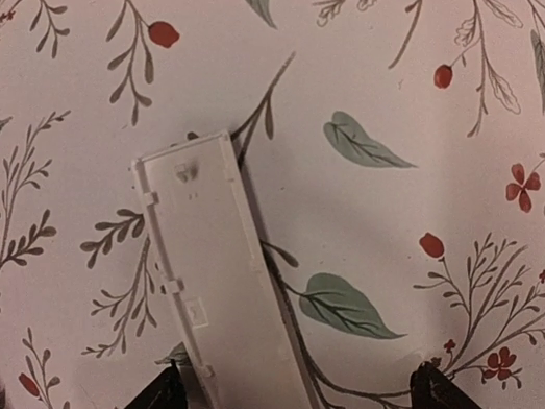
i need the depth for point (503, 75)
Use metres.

I'd estimate 0.090 metres.

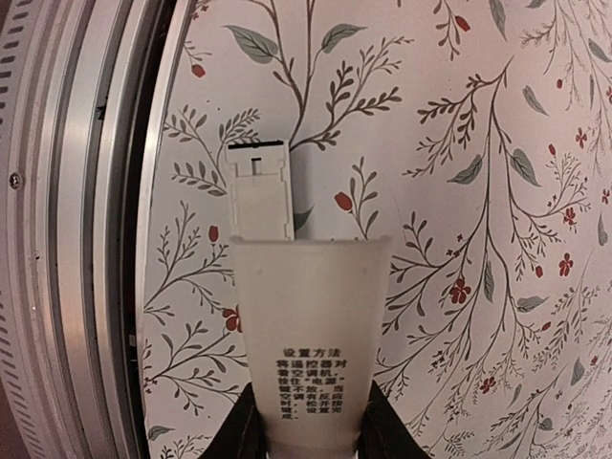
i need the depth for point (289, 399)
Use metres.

I'd estimate 0.070 metres.

